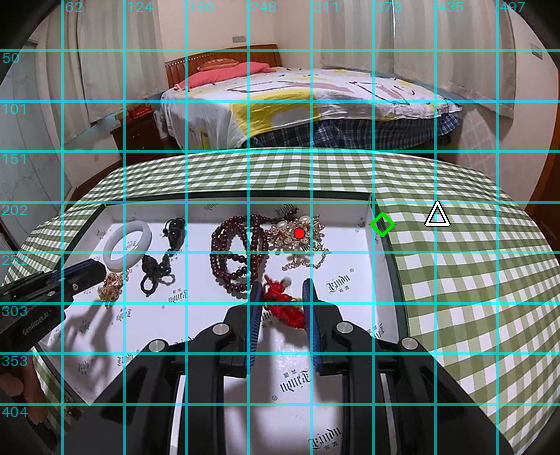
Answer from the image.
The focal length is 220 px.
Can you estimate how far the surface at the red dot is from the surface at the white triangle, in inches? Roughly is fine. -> 7 inches
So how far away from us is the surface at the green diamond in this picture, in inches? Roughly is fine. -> 6 inches
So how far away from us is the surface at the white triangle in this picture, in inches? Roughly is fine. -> 8 inches
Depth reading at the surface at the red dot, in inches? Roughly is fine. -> 7 inches
